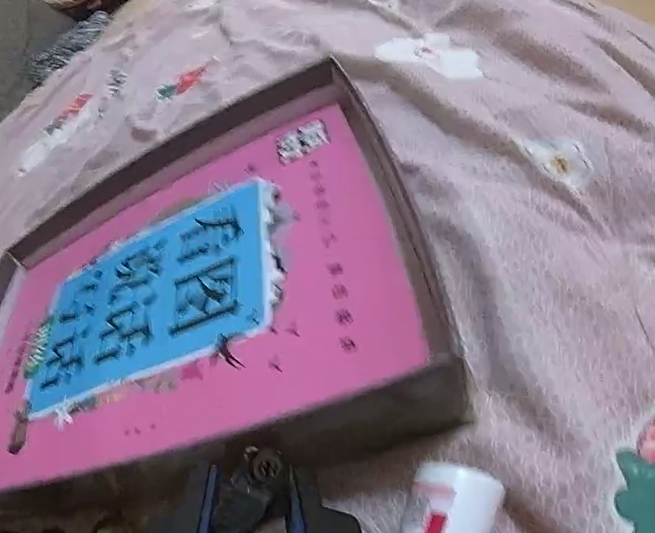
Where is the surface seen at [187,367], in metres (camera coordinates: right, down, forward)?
(-0.060, 0.043, 0.190)

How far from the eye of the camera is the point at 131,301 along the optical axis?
24.1 centimetres

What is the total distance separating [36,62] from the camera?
1.168 m

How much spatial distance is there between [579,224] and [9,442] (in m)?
0.314

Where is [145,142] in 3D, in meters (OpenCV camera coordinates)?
(-0.161, -0.119, 0.397)

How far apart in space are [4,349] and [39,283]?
61mm

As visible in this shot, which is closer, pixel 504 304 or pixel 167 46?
pixel 504 304

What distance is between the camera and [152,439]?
171 millimetres

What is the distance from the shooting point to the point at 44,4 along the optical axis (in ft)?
4.482

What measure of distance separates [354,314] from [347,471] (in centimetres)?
5.7

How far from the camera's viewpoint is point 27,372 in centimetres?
24.6

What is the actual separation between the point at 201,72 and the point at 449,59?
0.875ft

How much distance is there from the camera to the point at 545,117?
0.215 meters

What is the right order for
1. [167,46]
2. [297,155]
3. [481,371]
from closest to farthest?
[481,371]
[297,155]
[167,46]

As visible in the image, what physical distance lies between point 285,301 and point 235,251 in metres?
0.052

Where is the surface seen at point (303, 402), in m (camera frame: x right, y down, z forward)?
(-0.008, 0.047, 0.156)

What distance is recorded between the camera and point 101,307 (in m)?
0.251

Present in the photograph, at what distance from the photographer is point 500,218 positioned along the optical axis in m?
0.178

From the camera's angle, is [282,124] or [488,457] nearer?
[488,457]

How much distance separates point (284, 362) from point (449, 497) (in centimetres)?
8.4

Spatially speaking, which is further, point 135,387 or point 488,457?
point 135,387

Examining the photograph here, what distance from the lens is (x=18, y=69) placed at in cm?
111.2

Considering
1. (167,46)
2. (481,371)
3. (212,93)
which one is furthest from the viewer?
(167,46)
